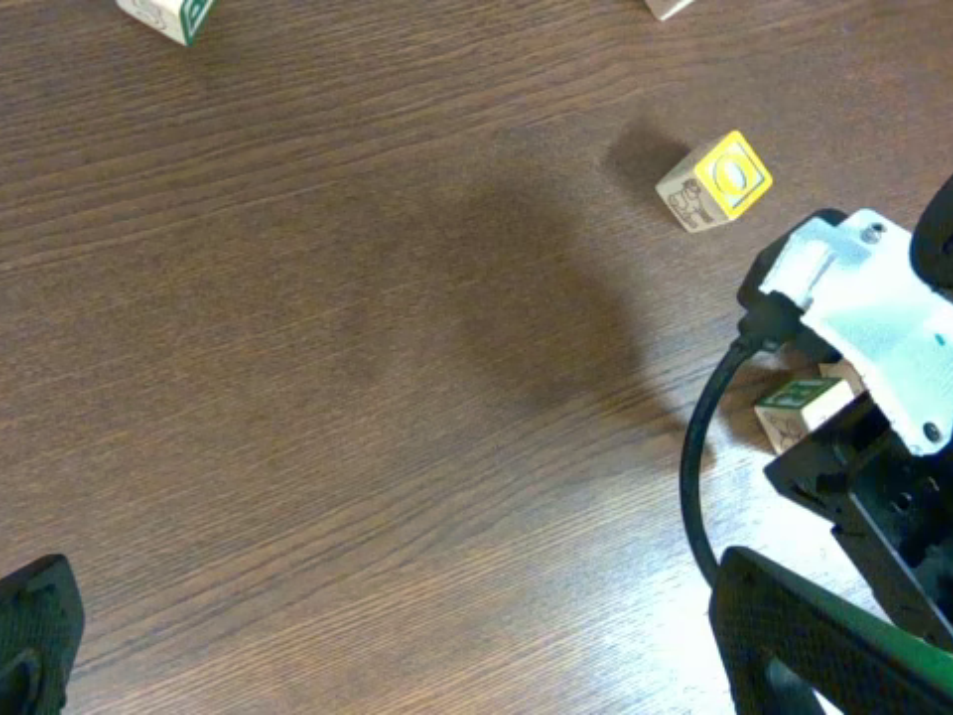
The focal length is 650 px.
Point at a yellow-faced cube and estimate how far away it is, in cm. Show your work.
Location: (717, 183)
Opposite edges: (691, 154), (741, 216)
Span in pixels = sqrt((741 - 691)**2 + (216 - 154)**2) = 80 px
Real span ~ 3.6 cm
Distance from the camera = focal length * real span / span in pixels = 650 * 3.6 / 80 = 29.2 cm
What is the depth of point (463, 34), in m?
0.297
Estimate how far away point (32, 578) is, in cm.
8.4
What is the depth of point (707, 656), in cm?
31.5
